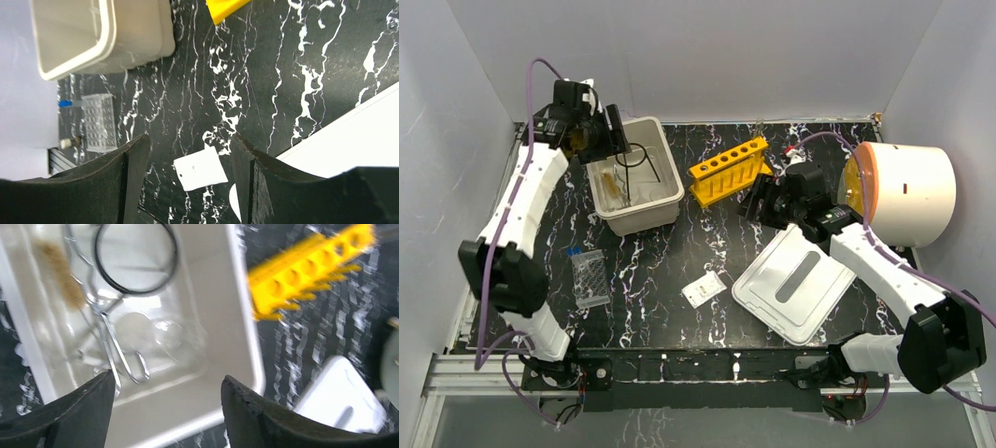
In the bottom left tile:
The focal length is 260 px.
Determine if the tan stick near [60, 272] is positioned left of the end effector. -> yes
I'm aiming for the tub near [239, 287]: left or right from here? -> right
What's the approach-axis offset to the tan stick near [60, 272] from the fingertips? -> 19.1 centimetres
